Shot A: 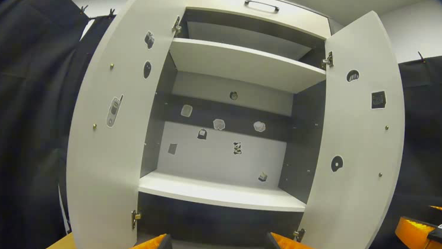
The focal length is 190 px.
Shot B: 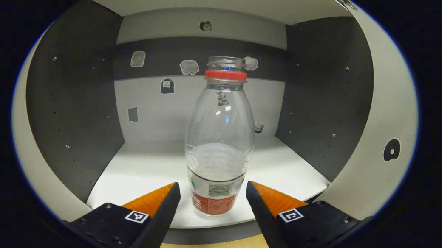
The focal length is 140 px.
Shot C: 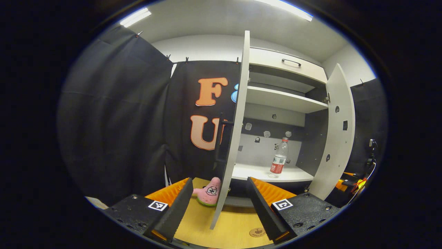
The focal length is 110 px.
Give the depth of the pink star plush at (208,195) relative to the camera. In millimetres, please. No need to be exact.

452

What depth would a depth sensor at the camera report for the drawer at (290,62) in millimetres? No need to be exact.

418

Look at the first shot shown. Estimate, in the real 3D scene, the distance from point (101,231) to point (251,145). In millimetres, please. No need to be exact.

605

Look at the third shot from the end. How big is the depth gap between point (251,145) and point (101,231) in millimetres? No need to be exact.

506

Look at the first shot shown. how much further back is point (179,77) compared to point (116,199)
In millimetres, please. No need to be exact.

447

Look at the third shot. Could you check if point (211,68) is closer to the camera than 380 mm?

no

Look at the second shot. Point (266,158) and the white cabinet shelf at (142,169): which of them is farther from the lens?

point (266,158)

